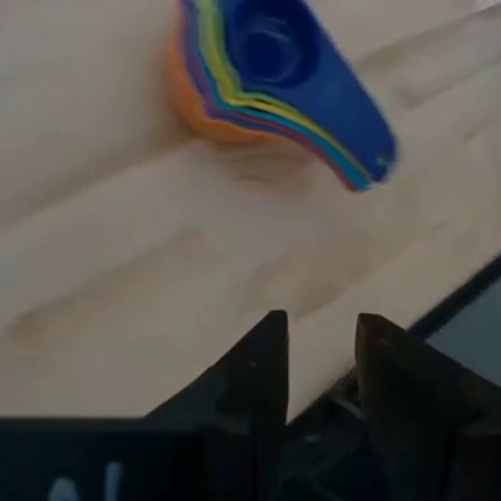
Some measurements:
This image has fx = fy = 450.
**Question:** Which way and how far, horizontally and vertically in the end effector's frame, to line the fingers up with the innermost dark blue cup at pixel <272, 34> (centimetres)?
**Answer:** left: 1.8 cm; up: 8.3 cm

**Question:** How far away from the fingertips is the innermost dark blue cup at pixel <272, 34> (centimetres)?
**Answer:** approx. 17.8 cm

